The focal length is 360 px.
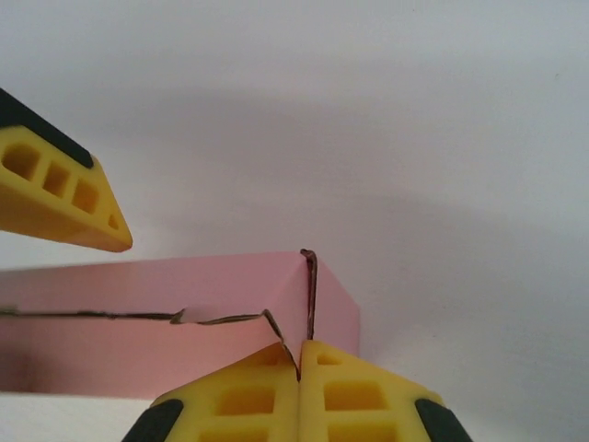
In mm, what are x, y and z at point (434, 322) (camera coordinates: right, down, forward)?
(66, 49, 171)

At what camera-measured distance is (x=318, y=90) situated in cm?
24.2

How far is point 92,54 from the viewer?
0.353m

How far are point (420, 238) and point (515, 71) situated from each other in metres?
0.111

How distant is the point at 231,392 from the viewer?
70 millimetres

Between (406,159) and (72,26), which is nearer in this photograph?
(406,159)

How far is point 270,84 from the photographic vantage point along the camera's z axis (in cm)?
25.9

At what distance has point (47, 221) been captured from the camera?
112mm

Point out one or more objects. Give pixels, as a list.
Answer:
- box [139,350]

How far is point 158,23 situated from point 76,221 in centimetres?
29.1

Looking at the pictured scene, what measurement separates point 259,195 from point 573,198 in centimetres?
16.6

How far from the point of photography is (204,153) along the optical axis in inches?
10.13

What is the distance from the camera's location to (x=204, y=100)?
0.908 feet

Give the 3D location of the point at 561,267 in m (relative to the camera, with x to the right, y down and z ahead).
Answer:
(0.120, 0.021, 0.161)

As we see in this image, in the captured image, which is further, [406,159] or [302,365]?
[406,159]

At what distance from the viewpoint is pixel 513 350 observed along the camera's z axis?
0.157 metres

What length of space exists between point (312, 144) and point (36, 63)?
351 mm

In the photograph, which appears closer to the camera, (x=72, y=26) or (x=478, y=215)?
(x=478, y=215)
